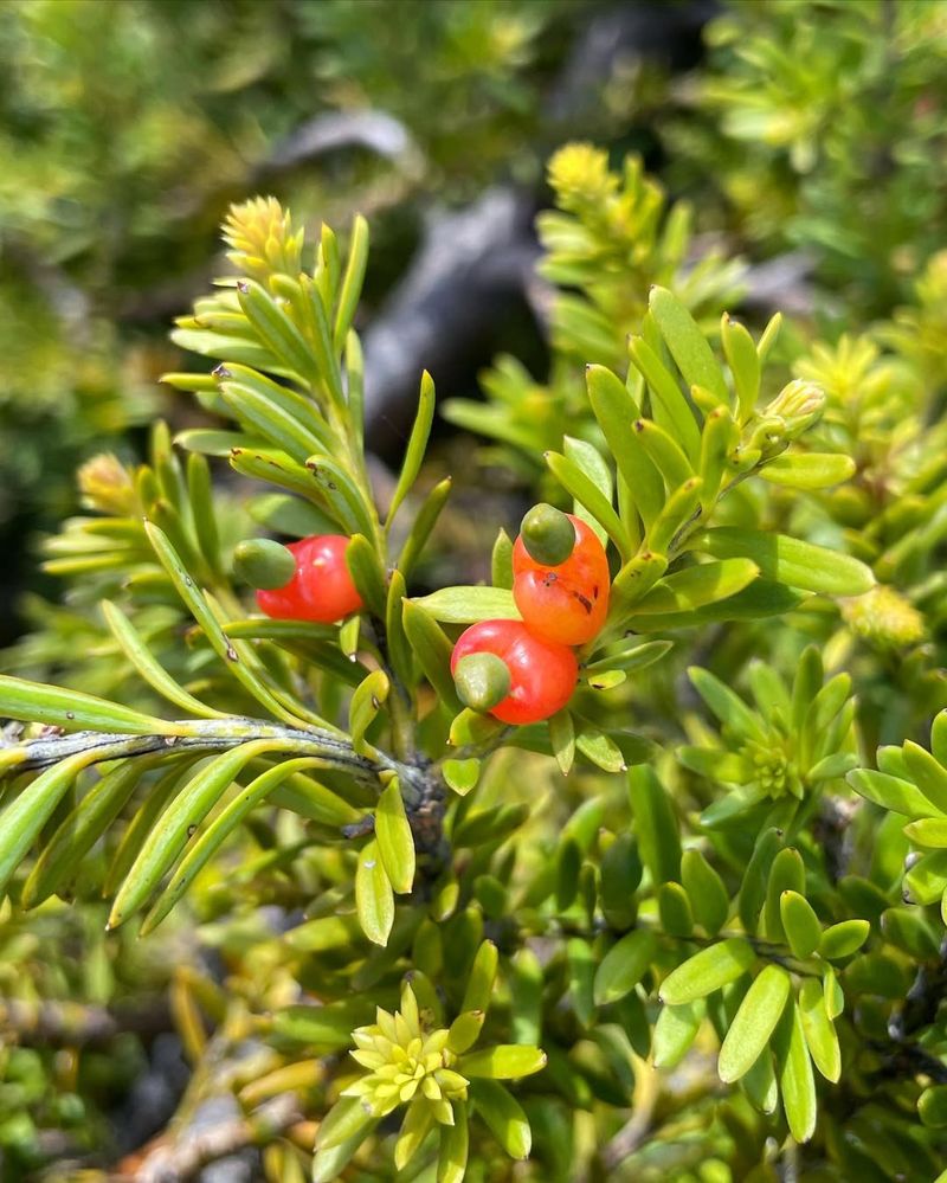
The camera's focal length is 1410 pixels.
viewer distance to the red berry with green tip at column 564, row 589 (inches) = 3.7
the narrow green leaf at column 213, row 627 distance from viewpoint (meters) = 0.098
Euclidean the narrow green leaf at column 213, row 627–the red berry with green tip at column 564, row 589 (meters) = 0.024
